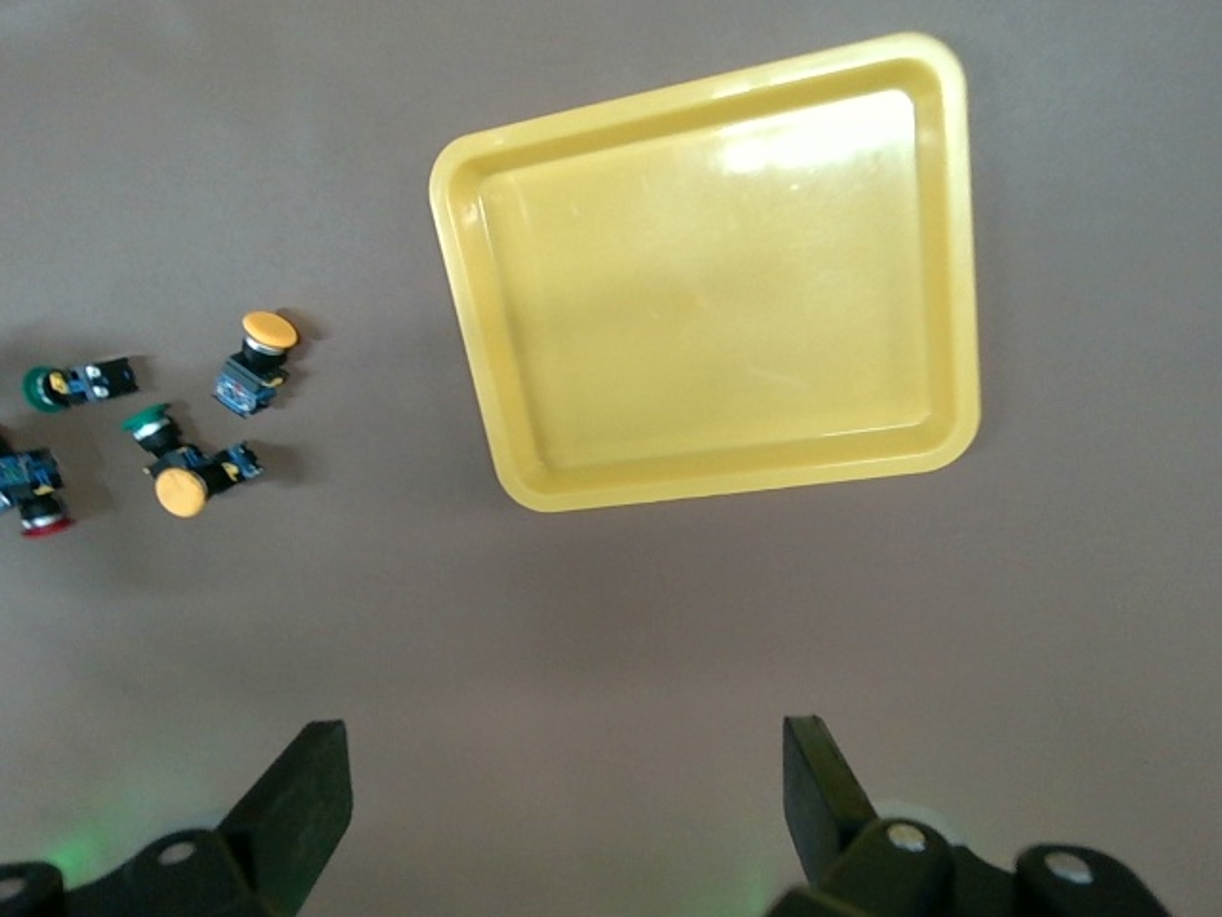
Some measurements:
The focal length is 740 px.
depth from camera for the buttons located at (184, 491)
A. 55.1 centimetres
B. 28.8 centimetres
A.
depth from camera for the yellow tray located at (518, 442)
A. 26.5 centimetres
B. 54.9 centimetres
B.
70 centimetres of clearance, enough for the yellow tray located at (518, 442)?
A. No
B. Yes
B.
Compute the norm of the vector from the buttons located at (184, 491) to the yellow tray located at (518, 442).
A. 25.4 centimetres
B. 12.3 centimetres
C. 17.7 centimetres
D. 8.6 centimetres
A.
